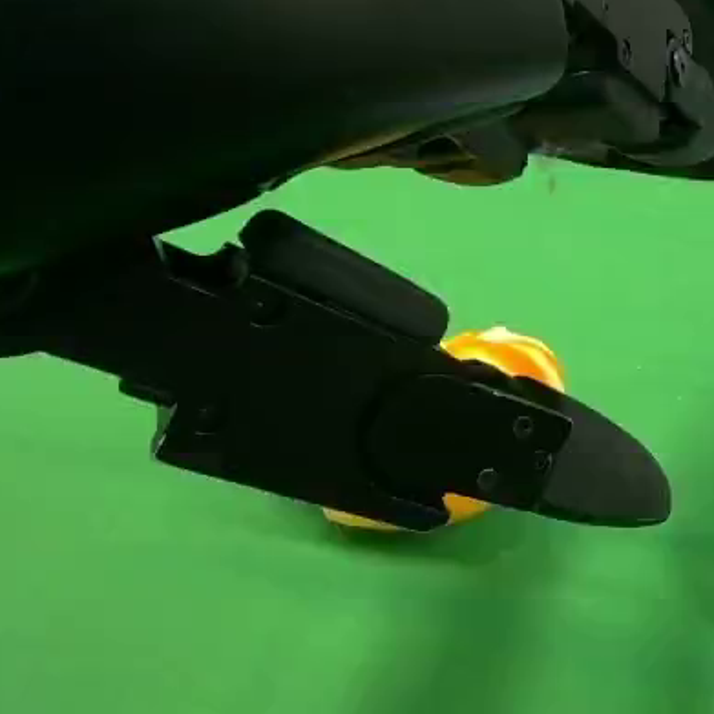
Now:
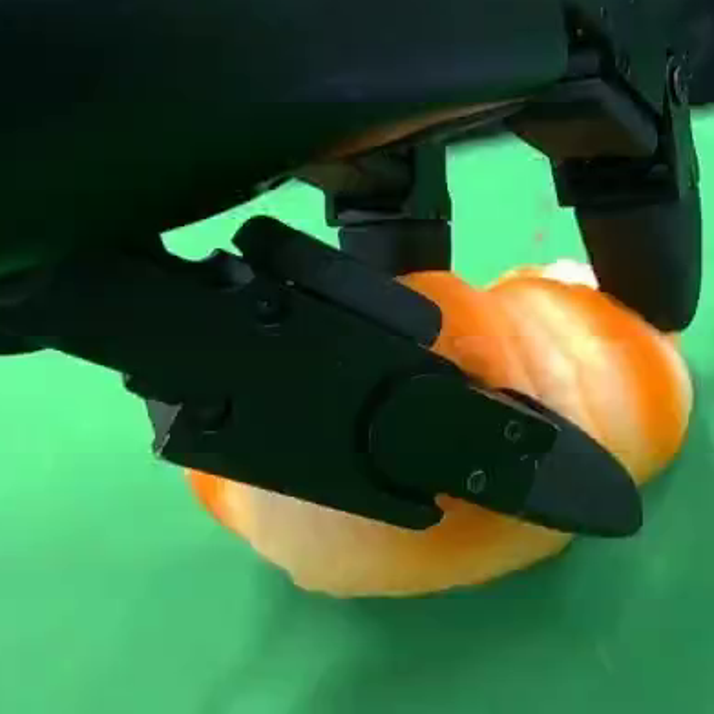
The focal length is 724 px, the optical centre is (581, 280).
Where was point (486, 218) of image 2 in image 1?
[403, 221]
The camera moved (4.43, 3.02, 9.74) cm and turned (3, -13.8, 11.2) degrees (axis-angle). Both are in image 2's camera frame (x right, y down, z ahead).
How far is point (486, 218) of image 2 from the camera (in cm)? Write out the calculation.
In image 1: (403, 221)
Lens distortion: small
With the camera's turn undone = (403, 221) rotated by (-3, 13.8, -11.2) degrees = (576, 278)
Shift in x = 576 - 486 = 90 px
Pixels from centre = 576 - 581 = -5 px
Depth = (focal length * move right - pixels from centre * move ahead) / shift = (724 * 4.43 - (-5) * 9.74) / 90 = (3207.32 - (-48.7)) / 90 = 3256.02 / 90 = 36.2 cm
